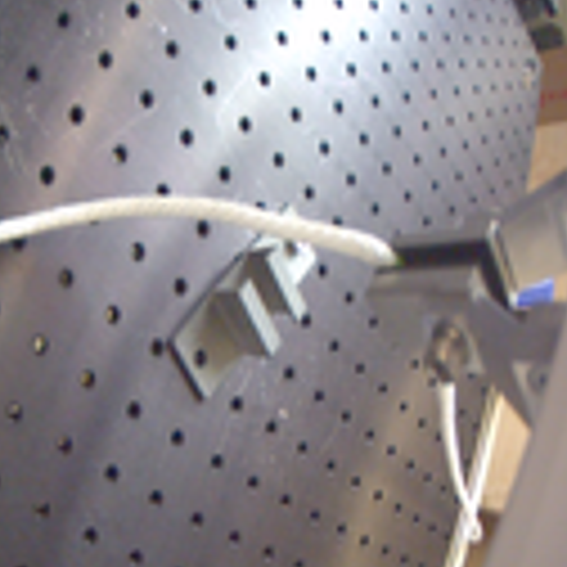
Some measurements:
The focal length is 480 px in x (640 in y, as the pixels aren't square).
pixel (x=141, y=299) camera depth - 21.2 cm
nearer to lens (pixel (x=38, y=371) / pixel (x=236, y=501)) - pixel (x=38, y=371)
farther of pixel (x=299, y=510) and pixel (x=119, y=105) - pixel (x=299, y=510)
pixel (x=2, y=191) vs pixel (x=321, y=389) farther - pixel (x=321, y=389)
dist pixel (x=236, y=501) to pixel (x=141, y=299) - 9.6 cm
